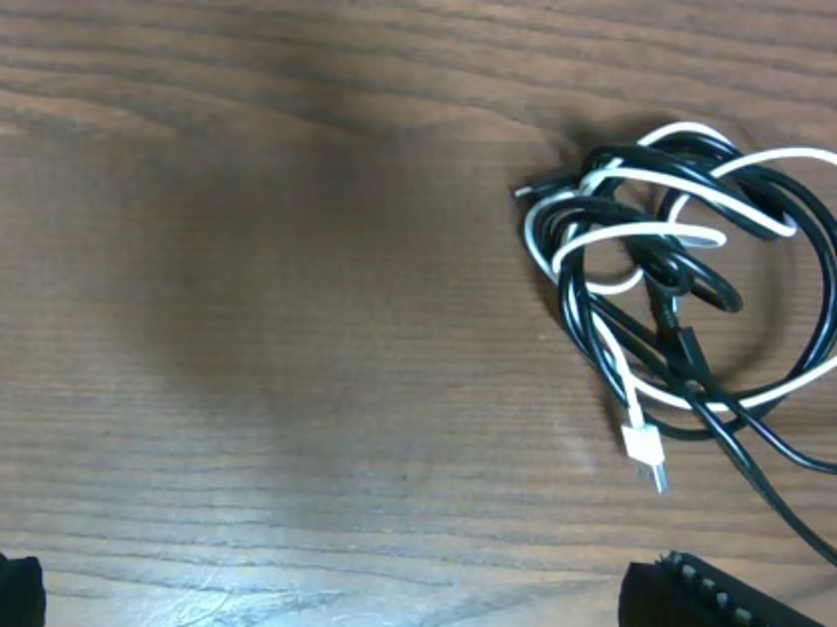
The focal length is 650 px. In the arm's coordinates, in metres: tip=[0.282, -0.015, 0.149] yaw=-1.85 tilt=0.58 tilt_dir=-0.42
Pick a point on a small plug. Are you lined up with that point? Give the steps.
Small plug: pixel (645, 451)
Spot straight below the gripper: (298, 495)
Gap right in the image ≈ 0.125 m
Gap up in the image ≈ 0.018 m
Image right, in the arm's axes = (cos(yaw), sin(yaw)) = (cos(-1.85), sin(-1.85)) = (-0.276, -0.961)
Image up, in the arm's axes = (-sin(yaw), cos(yaw)) = (0.961, -0.276)
Move = gap right * image right + gap up * image up = 0.125 * (-0.276, -0.961) + 0.018 * (0.961, -0.276) = (-0.017, -0.125) m
Goal = tip + move = (0.282, -0.015) + (-0.017, -0.125) = (0.265, -0.140) m
Distance to move = sqrt((-0.017)^2 + (-0.125)^2) = 0.126 m
Lined up (within 0.02 m)? 0.126 >= 0.02, so no
